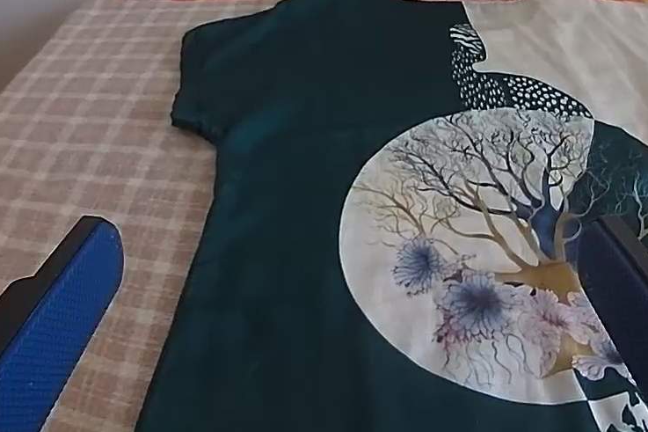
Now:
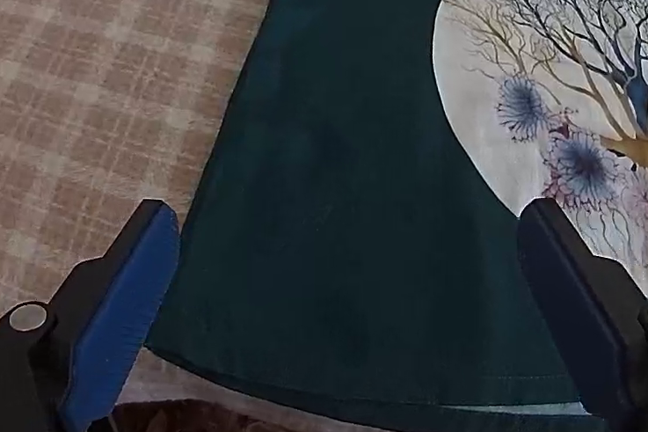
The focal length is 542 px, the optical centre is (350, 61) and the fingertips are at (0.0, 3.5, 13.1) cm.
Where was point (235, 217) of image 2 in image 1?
[184, 381]
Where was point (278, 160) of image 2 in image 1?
[215, 339]
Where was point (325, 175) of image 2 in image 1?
[250, 346]
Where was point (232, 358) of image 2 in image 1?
out of view
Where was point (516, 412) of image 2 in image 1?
out of view
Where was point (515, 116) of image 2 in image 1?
[411, 274]
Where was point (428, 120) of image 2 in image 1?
[333, 293]
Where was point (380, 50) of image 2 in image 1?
[295, 243]
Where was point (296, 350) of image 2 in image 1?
out of view
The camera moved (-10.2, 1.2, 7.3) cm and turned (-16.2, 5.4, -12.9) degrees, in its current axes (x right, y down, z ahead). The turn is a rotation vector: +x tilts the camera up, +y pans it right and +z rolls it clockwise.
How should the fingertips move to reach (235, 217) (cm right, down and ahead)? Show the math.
Same point in image 1: (184, 381)
Lens distortion: too large to triangulate
Depth ≈ 21.1 cm
Right of the camera ≈ -4.7 cm
Down from the camera ≈ 6.4 cm
From the fingertips = (right, down, depth) − fingertips = (-4.7, 6.4, 21.1) − (0.0, 3.5, 13.1) = (-4.7, 2.9, 8.0) cm
Between the fingers? no
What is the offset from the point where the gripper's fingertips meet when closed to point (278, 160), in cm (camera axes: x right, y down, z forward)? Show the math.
Same point in image 1: (215, 339)
Lens distortion: too large to triangulate
Depth ≈ 23.3 cm
Right of the camera = (x − centre x) × depth / focal length = (278 − 350) × 23.3 / 542 = -3.1 cm
Down from the camera = (y − centre y) × depth / focal length = (160 − 61) × 23.3 / 542 = 4.3 cm
From the fingertips = (right, down, depth) − fingertips = (-3.1, 4.3, 23.3) − (0.0, 3.5, 13.1) = (-3.1, 0.8, 10.2) cm
Between the fingers? no
